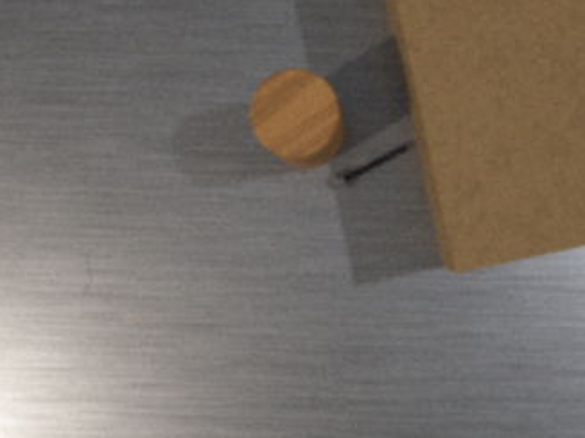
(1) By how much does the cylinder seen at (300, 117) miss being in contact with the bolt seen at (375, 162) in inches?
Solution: Around 0.2 inches
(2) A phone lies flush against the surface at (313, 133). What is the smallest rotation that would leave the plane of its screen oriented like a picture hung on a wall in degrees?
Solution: Around 90 degrees
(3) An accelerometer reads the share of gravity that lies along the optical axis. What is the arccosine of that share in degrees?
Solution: Around 5 degrees
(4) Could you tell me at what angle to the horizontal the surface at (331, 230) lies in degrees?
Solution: Around 0 degrees
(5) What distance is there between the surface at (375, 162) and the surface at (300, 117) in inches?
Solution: Around 1.9 inches
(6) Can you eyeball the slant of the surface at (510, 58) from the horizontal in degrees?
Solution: Around 0 degrees
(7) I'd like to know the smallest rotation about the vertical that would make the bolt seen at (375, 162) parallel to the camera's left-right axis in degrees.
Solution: Around 27 degrees
